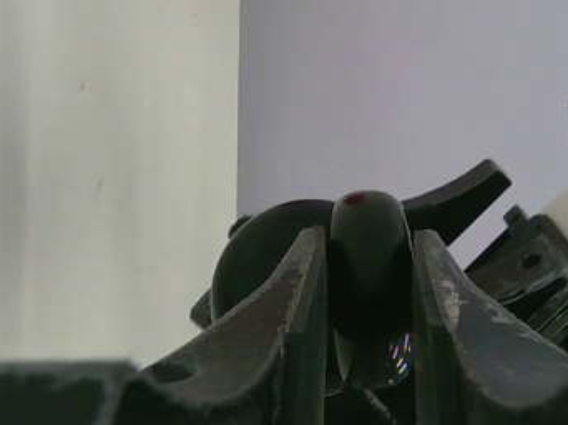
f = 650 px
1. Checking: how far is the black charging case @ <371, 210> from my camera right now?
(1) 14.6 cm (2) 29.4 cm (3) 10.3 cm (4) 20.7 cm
1
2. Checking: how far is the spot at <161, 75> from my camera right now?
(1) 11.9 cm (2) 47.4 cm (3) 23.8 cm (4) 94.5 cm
2
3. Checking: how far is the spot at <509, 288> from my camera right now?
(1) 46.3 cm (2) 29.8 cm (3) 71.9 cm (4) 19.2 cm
4
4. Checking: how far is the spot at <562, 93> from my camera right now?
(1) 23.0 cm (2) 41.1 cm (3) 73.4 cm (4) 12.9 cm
3
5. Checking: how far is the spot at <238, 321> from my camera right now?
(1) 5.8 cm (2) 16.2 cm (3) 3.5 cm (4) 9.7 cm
4
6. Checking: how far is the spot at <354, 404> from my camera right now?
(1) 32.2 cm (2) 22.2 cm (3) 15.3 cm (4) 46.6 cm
2
